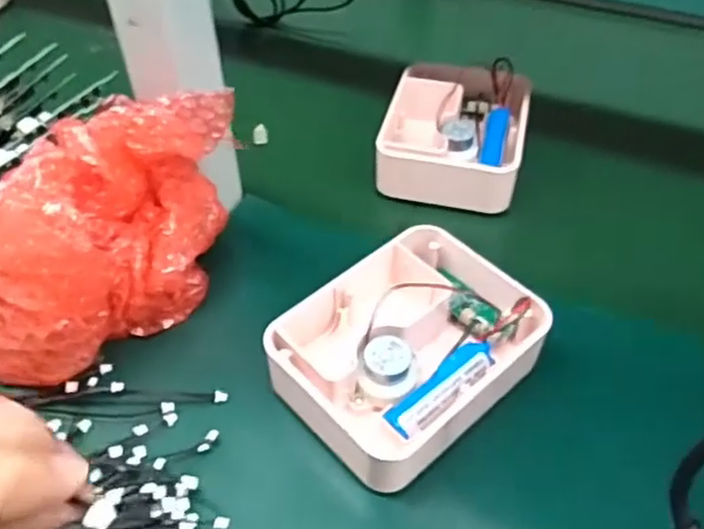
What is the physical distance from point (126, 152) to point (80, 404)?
139 mm

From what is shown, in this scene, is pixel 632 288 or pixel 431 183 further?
pixel 431 183

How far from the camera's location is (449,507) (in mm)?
329

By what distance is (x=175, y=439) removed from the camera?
1.174 ft

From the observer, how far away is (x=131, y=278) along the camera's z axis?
1.251 feet

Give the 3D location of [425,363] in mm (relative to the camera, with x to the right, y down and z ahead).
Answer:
(39, 53, 370)

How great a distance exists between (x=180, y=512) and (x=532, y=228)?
0.948ft

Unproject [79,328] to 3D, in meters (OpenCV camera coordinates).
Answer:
(-0.140, 0.033, 0.351)

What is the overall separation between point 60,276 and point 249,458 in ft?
0.427

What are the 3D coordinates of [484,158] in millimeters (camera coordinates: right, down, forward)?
(95, -76, 490)

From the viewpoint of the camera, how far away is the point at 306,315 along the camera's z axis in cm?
36.5

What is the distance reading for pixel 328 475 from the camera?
1.128 feet

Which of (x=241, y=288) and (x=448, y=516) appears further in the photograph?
(x=241, y=288)

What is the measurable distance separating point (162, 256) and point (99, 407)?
88 millimetres

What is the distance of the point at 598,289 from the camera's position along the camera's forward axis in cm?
41.8

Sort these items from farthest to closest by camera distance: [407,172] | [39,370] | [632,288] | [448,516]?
[407,172] → [632,288] → [39,370] → [448,516]

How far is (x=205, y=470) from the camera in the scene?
13.64 inches

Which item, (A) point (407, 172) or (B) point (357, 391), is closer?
(B) point (357, 391)

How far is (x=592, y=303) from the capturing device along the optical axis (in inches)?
16.47

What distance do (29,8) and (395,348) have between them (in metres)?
0.636

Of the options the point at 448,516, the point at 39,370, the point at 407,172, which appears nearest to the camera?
the point at 448,516

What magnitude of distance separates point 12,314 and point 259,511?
0.157 m

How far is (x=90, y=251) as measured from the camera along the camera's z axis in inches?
13.24
